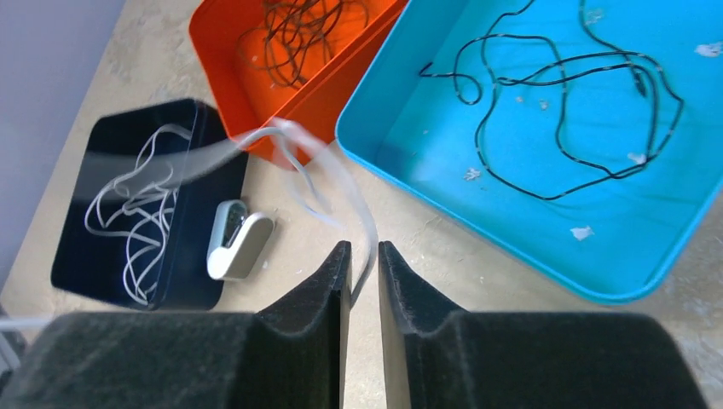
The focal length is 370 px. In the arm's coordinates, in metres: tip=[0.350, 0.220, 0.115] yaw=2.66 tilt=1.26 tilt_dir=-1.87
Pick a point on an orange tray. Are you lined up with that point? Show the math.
Orange tray: pixel (251, 100)
Going straight down, the gripper lands at: (446, 279)
Offset right in the picture ≈ -0.180 m
Offset up in the picture ≈ 0.185 m
Picture right, in the arm's axes = (cos(yaw), sin(yaw)) = (cos(2.66), sin(2.66)) = (-0.886, 0.463)
Picture up, in the arm's axes = (-sin(yaw), cos(yaw)) = (-0.463, -0.886)
Move = offset right × picture right + offset up × picture up = -0.180 × (-0.886, 0.463) + 0.185 × (-0.463, -0.886) = (0.074, -0.247) m
Target = tip + move = (0.350, 0.220) + (0.074, -0.247) = (0.424, -0.027) m
Distance to move = √(0.074² + (-0.247)²) = 0.258 m
Lined up (within 0.02 m)? 0.258 ≥ 0.02, so no
